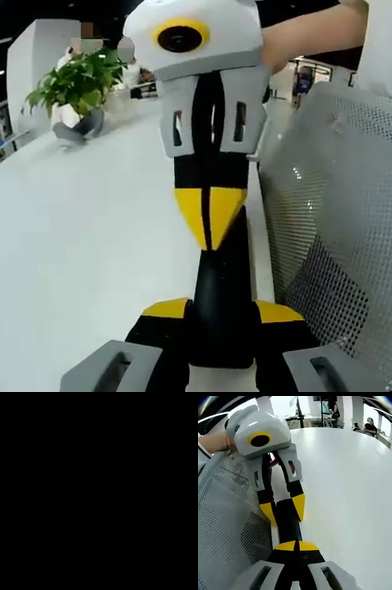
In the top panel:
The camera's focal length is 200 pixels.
- farthest of point <305, 241> and point <175, 60>: point <305, 241>
- point-to-point distance point <91, 173>–the black remote control located at <222, 279>: 30.2 centimetres
- camera depth of point <91, 173>: 31.8 centimetres
- point <103, 230> camera distance: 19.8 centimetres
- distance camera to point <171, 177>: 28.3 centimetres
- deeper of the black remote control located at <222, 279> and point <325, 130>: point <325, 130>
- estimated 3D distance, point <171, 177> to point <305, 241>: 19.6 centimetres
- point <337, 141> z distance from camera: 15.7 centimetres
